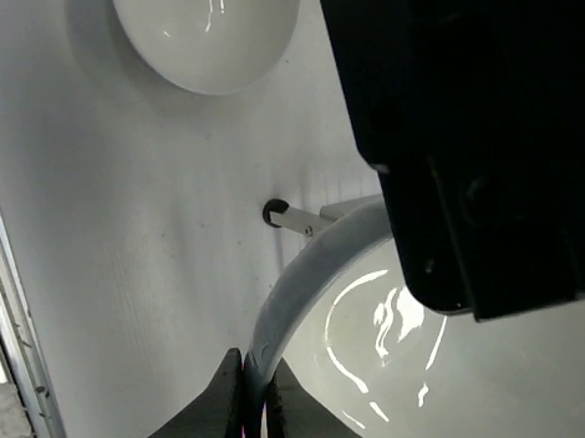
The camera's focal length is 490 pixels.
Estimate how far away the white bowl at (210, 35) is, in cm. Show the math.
Actual size ≈ 10.3 cm
Edge pixels: (130, 37), (290, 37)
Apparent size = 290 - 130 = 160 px
Depth = focal length * actual size / apparent size = 490 * 10.3 / 160 = 31.5 cm
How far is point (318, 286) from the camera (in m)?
0.111
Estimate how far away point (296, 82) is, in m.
0.379
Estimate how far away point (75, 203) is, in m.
0.326
